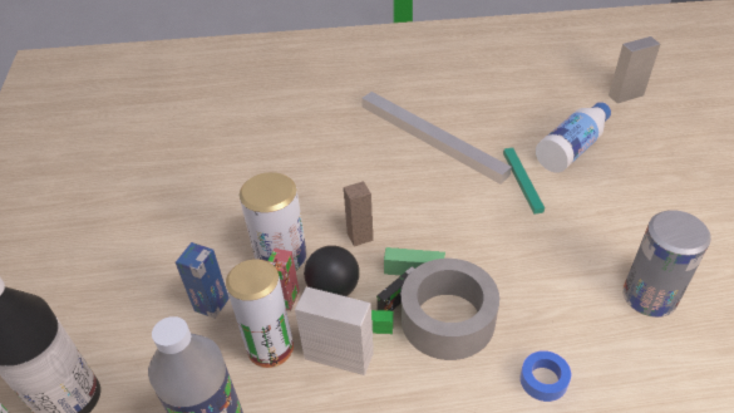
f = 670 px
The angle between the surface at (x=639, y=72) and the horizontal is 90 deg.
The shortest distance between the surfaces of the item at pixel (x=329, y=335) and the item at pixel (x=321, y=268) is 0.040 m.
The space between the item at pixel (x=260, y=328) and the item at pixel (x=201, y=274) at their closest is 0.058 m.
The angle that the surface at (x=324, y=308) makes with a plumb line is 89 deg.
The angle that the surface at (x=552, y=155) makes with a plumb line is 0 deg.
